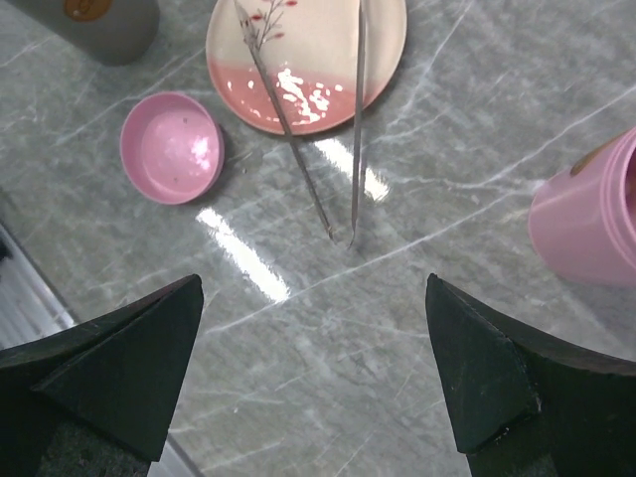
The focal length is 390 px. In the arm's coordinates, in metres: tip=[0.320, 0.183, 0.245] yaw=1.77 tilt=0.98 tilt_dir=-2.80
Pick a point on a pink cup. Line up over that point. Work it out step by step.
Pink cup: at (581, 219)
Where the gripper would land: (372, 277)
Gap right in the image ≈ 0.143 m
Gap up in the image ≈ 0.038 m
Image right, in the arm's axes = (cos(yaw), sin(yaw)) = (cos(1.77), sin(1.77)) = (-0.198, 0.980)
Image up, in the arm's axes = (-sin(yaw), cos(yaw)) = (-0.980, -0.198)
Move = gap right × image right + gap up × image up = 0.143 × (-0.198, 0.980) + 0.038 × (-0.980, -0.198) = (-0.066, 0.133) m
Target = tip + move = (0.320, 0.183) + (-0.066, 0.133) = (0.254, 0.316) m
Distance to move = √((-0.066)² + 0.133²) = 0.148 m
Lined up before moving (within 0.02 m)? 0.148 ≥ 0.02, so no
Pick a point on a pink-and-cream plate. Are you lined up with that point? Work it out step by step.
Pink-and-cream plate: at (310, 35)
Where the gripper would land: (372, 277)
Gap right in the image ≈ -0.060 m
Gap up in the image ≈ 0.246 m
Image right, in the arm's axes = (cos(yaw), sin(yaw)) = (cos(1.77), sin(1.77)) = (-0.198, 0.980)
Image up, in the arm's axes = (-sin(yaw), cos(yaw)) = (-0.980, -0.198)
Move = gap right × image right + gap up × image up = -0.060 × (-0.198, 0.980) + 0.246 × (-0.980, -0.198) = (-0.229, -0.108) m
Target = tip + move = (0.320, 0.183) + (-0.229, -0.108) = (0.091, 0.075) m
Distance to move = √((-0.229)² + (-0.108)²) = 0.253 m
Lined up (within 0.02 m)? 0.253 ≥ 0.02, so no
